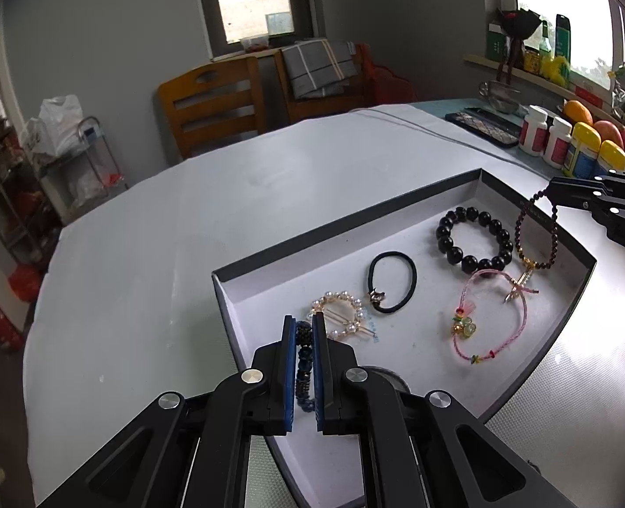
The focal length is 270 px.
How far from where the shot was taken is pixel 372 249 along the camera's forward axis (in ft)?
0.770

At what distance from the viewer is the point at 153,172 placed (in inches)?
40.72

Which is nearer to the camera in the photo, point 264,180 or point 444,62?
point 264,180

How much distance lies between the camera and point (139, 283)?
0.785 feet

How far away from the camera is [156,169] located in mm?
1036

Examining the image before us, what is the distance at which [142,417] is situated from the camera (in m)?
0.049

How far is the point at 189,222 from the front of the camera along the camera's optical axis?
0.301 metres

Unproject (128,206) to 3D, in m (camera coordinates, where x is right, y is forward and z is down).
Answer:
(-0.296, 0.358, -0.078)

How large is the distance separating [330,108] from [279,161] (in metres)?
0.825

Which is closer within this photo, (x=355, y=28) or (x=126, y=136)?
(x=126, y=136)

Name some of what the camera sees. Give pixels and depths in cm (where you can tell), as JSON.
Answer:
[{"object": "gold cross-shaped pin", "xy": [520, 285], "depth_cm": 17.8}, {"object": "dark red beaded bracelet", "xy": [538, 235]}]

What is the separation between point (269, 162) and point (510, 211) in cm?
32.9

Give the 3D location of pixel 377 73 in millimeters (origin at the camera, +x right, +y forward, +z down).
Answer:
(286, 960, -784)

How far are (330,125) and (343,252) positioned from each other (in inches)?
13.39

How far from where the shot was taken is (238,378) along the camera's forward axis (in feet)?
0.229

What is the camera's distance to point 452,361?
6.10 inches

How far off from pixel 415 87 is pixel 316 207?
1.101 metres

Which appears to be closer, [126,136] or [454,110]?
[454,110]
